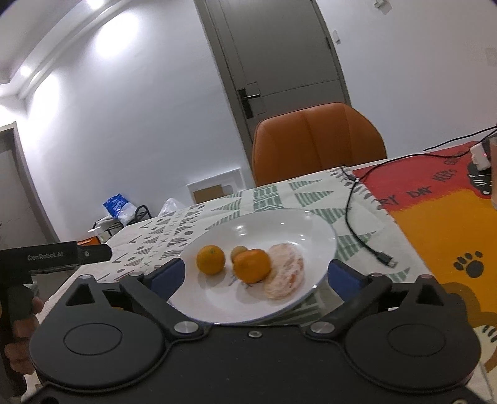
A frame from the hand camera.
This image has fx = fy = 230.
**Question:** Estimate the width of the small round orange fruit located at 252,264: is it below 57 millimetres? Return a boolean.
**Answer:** true

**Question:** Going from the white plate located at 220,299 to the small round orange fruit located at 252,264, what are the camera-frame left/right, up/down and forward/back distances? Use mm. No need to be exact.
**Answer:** 39 millimetres to the right, then 46 millimetres up, then 4 millimetres back

